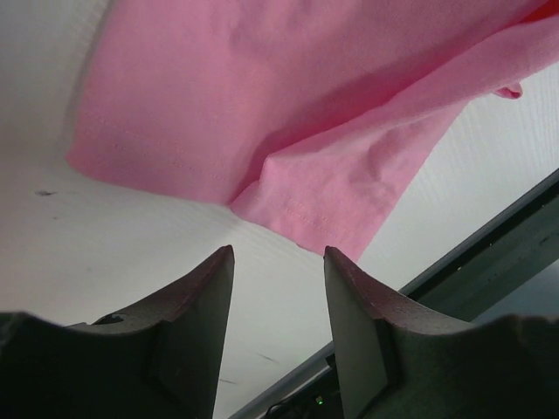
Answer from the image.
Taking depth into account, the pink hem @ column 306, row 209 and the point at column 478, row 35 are 0.125 m apart.
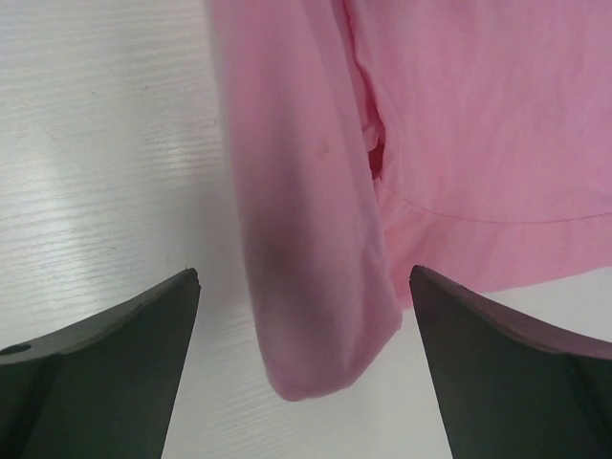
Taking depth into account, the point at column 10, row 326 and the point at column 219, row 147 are 0.132 m apart.
